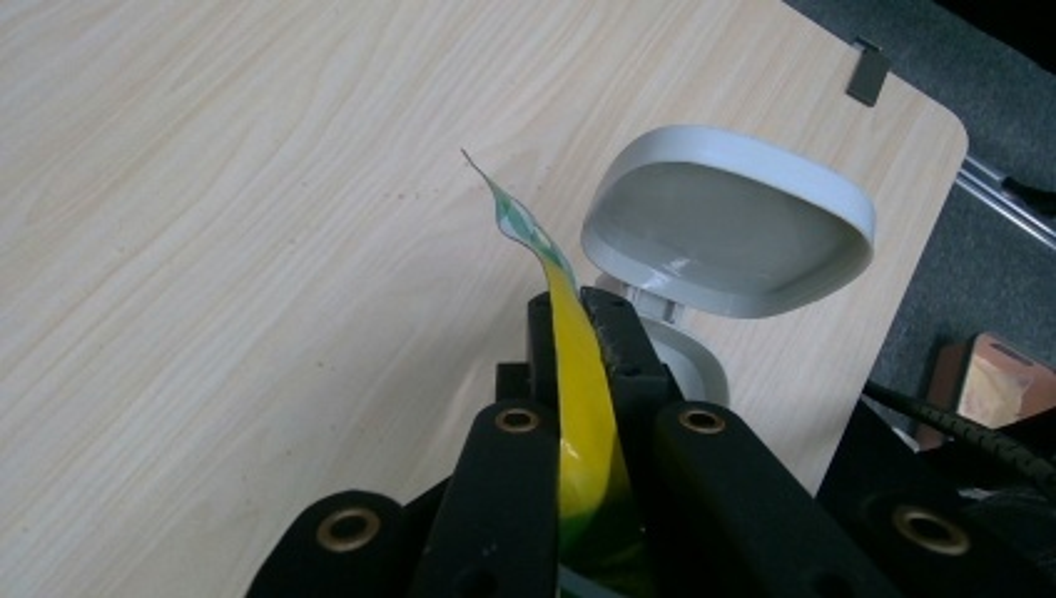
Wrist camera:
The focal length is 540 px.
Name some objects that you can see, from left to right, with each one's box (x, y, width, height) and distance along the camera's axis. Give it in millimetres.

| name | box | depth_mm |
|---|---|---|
| white plastic container | [580, 125, 294, 279] | 154 |
| brown cardboard box | [917, 334, 139, 117] | 974 |

